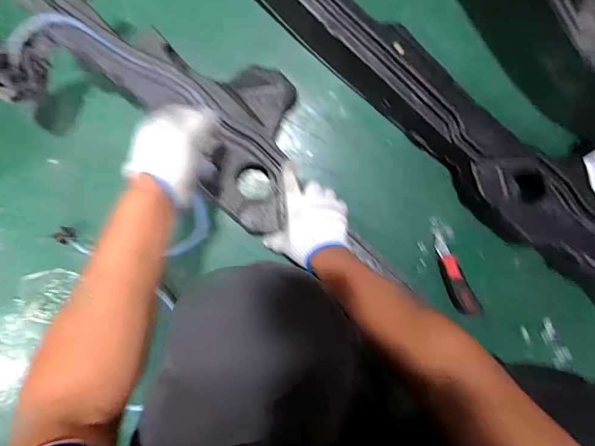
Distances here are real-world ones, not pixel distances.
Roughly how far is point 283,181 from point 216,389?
38.7cm

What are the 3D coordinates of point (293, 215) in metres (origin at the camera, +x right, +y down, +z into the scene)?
(-0.006, -0.012, 0.633)

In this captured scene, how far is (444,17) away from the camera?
75.4 centimetres

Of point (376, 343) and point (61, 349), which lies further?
point (376, 343)

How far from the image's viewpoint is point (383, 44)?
2.170 feet

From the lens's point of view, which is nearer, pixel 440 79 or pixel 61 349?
pixel 61 349

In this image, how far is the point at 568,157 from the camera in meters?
0.689

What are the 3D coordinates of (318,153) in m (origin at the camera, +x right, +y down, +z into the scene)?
(0.040, -0.129, 0.745)

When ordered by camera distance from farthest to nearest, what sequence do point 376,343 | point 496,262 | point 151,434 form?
point 496,262 → point 376,343 → point 151,434

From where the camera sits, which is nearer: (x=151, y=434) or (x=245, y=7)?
(x=151, y=434)

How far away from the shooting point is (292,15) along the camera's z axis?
0.694 meters

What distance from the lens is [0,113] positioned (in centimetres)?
68.8

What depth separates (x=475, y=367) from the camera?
0.392 meters

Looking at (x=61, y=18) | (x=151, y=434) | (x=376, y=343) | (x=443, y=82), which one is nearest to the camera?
(x=151, y=434)

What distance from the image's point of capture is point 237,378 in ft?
1.103

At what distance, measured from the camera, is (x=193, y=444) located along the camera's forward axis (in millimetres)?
331

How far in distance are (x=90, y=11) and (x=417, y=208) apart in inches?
23.91

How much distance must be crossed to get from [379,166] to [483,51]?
28.0 centimetres

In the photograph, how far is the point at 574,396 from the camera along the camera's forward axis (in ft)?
1.397

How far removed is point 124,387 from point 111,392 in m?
0.016

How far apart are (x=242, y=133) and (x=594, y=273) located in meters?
0.641

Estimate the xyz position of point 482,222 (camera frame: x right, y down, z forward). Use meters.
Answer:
(0.343, -0.001, 0.750)

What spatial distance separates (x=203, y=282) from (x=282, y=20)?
539 millimetres
